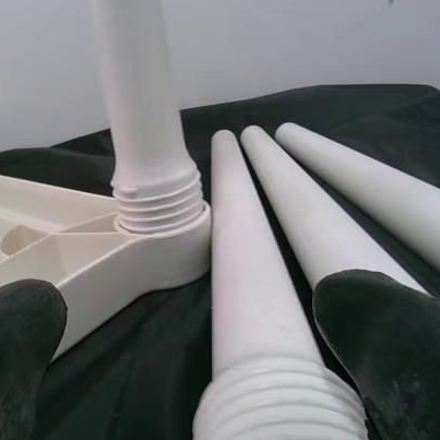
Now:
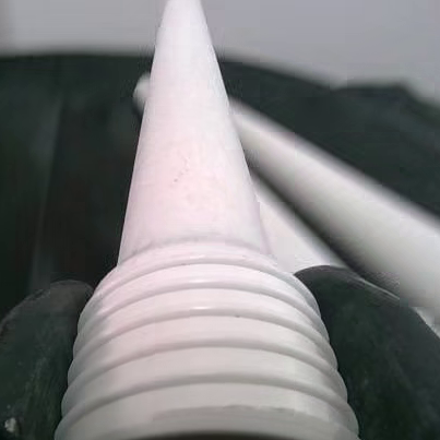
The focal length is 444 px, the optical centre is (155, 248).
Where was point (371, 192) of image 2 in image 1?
out of view
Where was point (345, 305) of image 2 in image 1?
on the gripper
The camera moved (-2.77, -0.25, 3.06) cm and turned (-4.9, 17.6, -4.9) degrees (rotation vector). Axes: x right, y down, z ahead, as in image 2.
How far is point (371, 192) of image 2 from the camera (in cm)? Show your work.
Same point in image 1: out of view, so can't triangulate
Depth by eye ≈ 20.5 cm
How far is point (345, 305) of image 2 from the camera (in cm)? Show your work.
Same point in image 1: it moves with the camera, so can't triangulate
Depth by eye ≈ 7.2 cm
